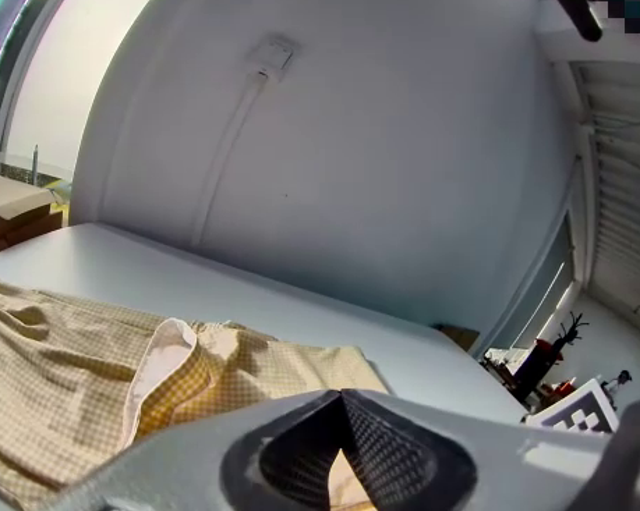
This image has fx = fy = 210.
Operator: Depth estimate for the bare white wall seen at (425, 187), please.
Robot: That's 64.7 centimeters.
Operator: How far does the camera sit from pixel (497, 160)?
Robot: That's 69.6 centimeters.
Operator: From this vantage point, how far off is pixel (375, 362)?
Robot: I'd estimate 35.6 centimeters.
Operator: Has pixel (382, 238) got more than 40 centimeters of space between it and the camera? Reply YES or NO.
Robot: YES
